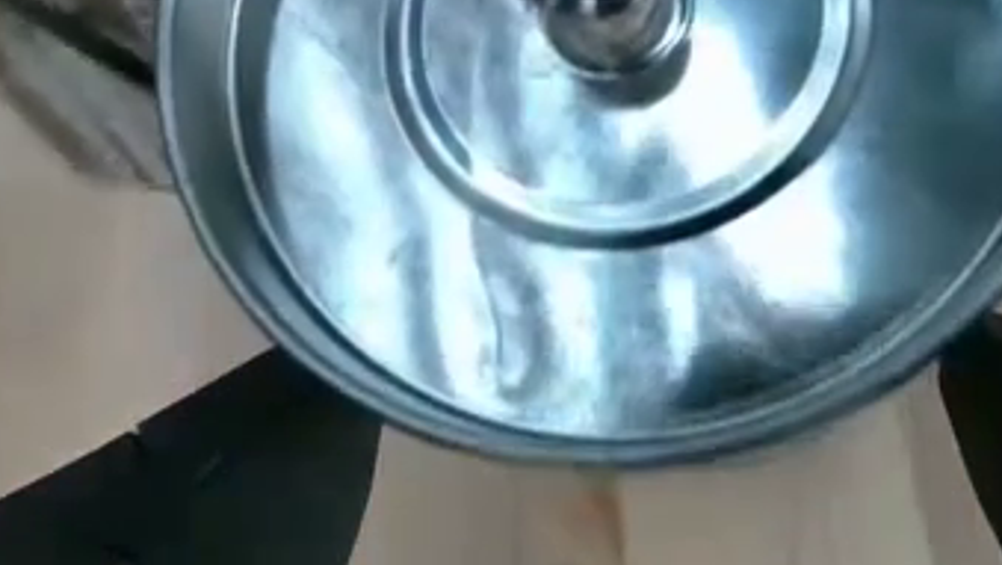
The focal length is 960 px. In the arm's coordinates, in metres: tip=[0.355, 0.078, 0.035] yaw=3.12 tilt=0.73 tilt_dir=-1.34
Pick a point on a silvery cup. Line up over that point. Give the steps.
Silvery cup: pixel (619, 45)
Going straight down, the gripper lands at: (687, 344)
Gap right in the image ≈ -0.001 m
Gap up in the image ≈ 0.023 m
Image right, in the arm's axes = (cos(yaw), sin(yaw)) = (cos(3.12), sin(3.12)) = (-1.000, 0.022)
Image up, in the arm's axes = (-sin(yaw), cos(yaw)) = (-0.022, -1.000)
Move = gap right · image right + gap up · image up = -0.001 · (-1.000, 0.022) + 0.023 · (-0.022, -1.000) = (0.000, -0.023) m
Target = tip + move = (0.355, 0.078) + (0.000, -0.023) = (0.355, 0.055) m
Distance to move = √(0.000² + (-0.023)²) = 0.023 m
Lined up already (within 0.02 m)? 0.023 ≥ 0.02, so no
